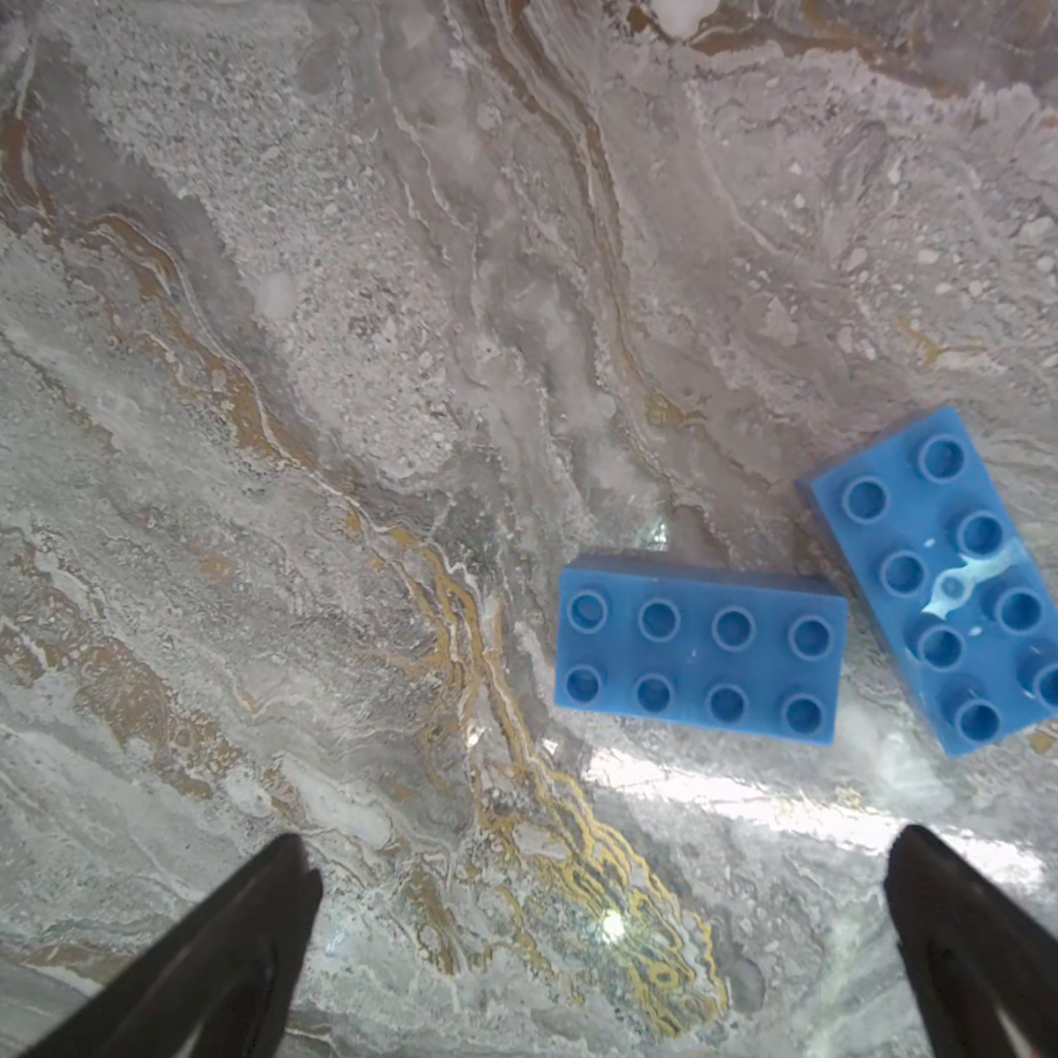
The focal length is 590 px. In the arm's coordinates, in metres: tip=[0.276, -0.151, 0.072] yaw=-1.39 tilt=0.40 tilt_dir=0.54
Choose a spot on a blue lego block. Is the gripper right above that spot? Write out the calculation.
Blue lego block: pixel (706, 648)
Spot straight below the gripper: (638, 702)
Gap right in the image ≈ 0.017 m
Gap up in the image ≈ 0.020 m
Image right, in the arm's axes = (cos(yaw), sin(yaw)) = (cos(-1.39), sin(-1.39)) = (0.180, -0.984)
Image up, in the arm's axes = (-sin(yaw), cos(yaw)) = (0.984, 0.180)
Move = gap right · image right + gap up · image up = 0.017 · (0.180, -0.984) + 0.020 · (0.984, 0.180) = (0.023, -0.013) m
Goal = tip + move = (0.276, -0.151) + (0.023, -0.013) = (0.299, -0.164) m
Distance to move = √(0.023² + (-0.013)²) = 0.026 m
Lined up (within 0.02 m)? 0.026 ≥ 0.02, so no
